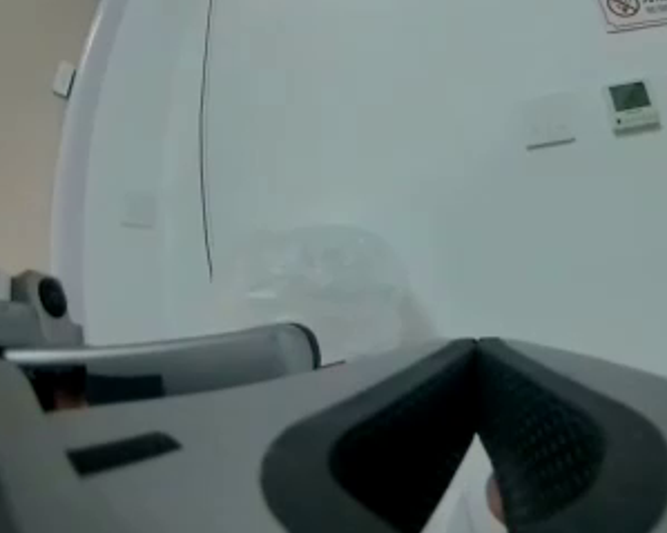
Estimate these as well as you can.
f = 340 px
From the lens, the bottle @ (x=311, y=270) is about 41.3 cm away.
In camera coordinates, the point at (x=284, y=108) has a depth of 72.8 cm.
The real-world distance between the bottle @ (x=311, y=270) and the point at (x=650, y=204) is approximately 50.7 cm.
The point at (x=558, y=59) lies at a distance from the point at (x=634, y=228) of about 33.0 cm.
